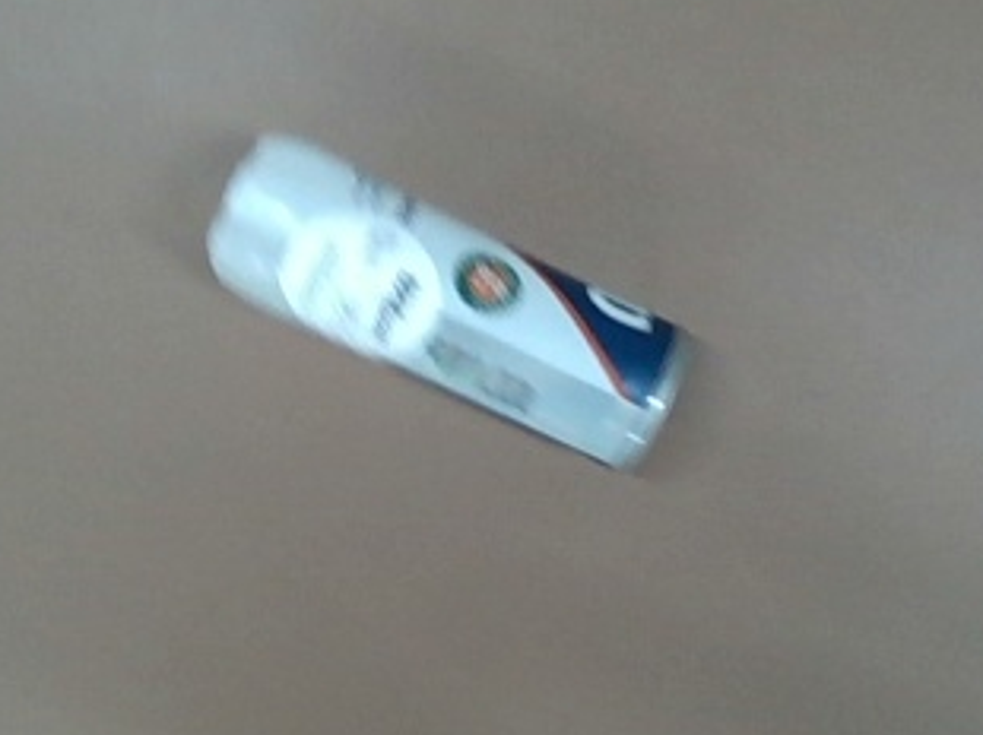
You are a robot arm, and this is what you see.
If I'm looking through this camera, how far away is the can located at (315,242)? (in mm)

533 millimetres or so.

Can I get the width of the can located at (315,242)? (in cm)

Something like 6.9 centimetres.

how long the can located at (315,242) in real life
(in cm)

21.6 centimetres.

